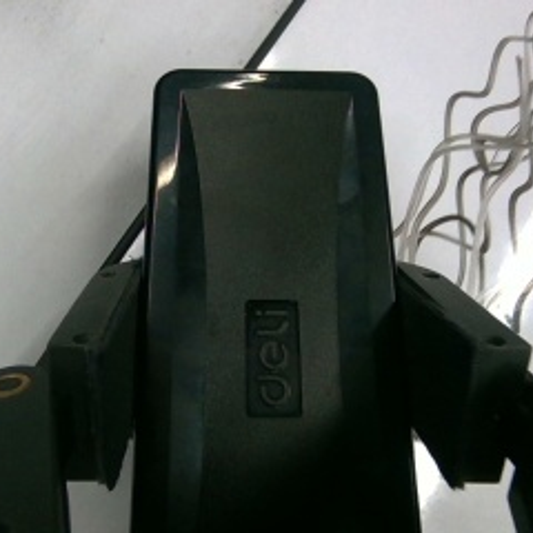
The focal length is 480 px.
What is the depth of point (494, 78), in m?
0.144
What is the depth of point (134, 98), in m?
0.146
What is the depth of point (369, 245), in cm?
8.3
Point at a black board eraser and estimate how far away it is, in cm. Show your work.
Location: (267, 309)
Edge pixels: (145, 302), (394, 302)
Span in the image = 394 - 145 = 249 px
True span ~ 4.1 cm
Depth = focal length * true span / span in the image = 480 * 4.1 / 249 = 7.9 cm
